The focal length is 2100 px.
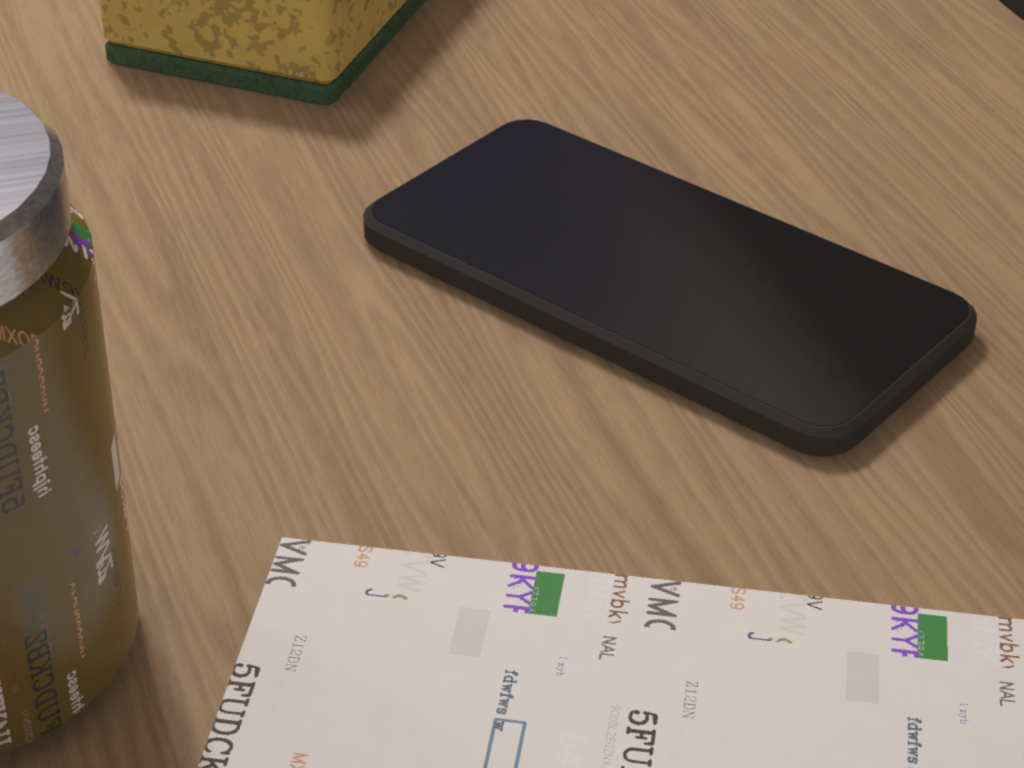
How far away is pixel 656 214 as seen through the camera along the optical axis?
1.702 feet

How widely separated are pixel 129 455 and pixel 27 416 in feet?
0.367

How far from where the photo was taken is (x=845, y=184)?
0.547 metres

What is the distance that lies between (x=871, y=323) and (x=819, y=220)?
0.190 feet

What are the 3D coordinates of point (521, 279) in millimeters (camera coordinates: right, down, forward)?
(2, -25, 495)

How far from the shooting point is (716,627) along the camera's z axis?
0.412 m

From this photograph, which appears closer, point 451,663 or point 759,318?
point 451,663

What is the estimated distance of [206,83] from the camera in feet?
1.924

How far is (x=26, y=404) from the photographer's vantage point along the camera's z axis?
34.1 centimetres

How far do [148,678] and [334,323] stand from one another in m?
0.121

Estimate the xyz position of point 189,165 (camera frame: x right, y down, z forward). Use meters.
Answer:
(-0.084, -0.057, 0.551)

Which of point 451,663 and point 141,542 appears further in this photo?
point 141,542

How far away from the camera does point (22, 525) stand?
352mm

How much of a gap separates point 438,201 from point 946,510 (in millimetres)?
154

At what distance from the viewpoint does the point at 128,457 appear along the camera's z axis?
453 millimetres

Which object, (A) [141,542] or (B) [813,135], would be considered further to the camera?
(B) [813,135]

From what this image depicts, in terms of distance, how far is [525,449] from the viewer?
0.457 metres

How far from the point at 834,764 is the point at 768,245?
16.2 centimetres

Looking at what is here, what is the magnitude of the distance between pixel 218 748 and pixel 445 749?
0.136ft

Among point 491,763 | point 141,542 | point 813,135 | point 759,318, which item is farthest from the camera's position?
point 813,135

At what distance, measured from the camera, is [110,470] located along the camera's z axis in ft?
1.226

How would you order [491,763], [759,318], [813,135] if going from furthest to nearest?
[813,135] > [759,318] > [491,763]

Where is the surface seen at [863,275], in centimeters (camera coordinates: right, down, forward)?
(8.3, -2.6, 49.8)
